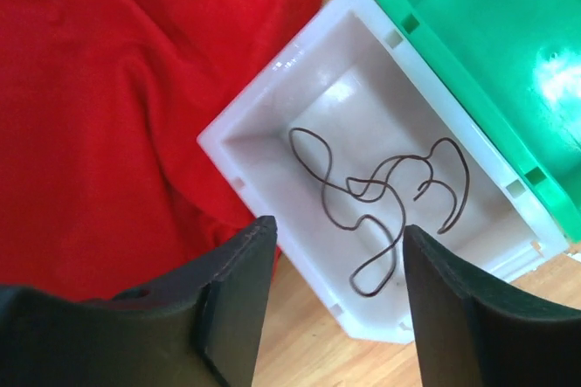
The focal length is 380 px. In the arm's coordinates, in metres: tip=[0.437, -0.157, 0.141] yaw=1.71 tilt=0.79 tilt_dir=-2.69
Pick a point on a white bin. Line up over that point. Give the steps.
White bin: pixel (348, 85)
Spot straight below the gripper: (392, 186)
Error right in the image: about -0.033 m
Error up in the image: about 0.070 m
Image right, in the arm's axes = (cos(yaw), sin(yaw)) = (cos(1.71), sin(1.71)) = (-0.139, 0.990)
Image up, in the arm's axes = (-sin(yaw), cos(yaw)) = (-0.990, -0.139)
Move = error right * image right + error up * image up = -0.033 * (-0.139, 0.990) + 0.070 * (-0.990, -0.139) = (-0.065, -0.042) m
Target = tip + move = (0.437, -0.157) + (-0.065, -0.042) = (0.372, -0.199) m
Length of the move = sqrt((-0.065)^2 + (-0.042)^2) = 0.077 m
Lined up already (within 0.02 m)? 0.077 >= 0.02, so no
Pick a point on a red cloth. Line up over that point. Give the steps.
Red cloth: pixel (114, 52)
Spot straight below the gripper: (392, 186)
Error right in the image: about -0.174 m
Error up in the image: about 0.086 m
Image right, in the arm's axes = (cos(yaw), sin(yaw)) = (cos(1.71), sin(1.71)) = (-0.139, 0.990)
Image up, in the arm's axes = (-sin(yaw), cos(yaw)) = (-0.990, -0.139)
Move = error right * image right + error up * image up = -0.174 * (-0.139, 0.990) + 0.086 * (-0.990, -0.139) = (-0.061, -0.184) m
Target = tip + move = (0.437, -0.157) + (-0.061, -0.184) = (0.376, -0.341) m
Length of the move = sqrt((-0.061)^2 + (-0.184)^2) = 0.194 m
Lined up already (within 0.02 m)? 0.194 >= 0.02, so no
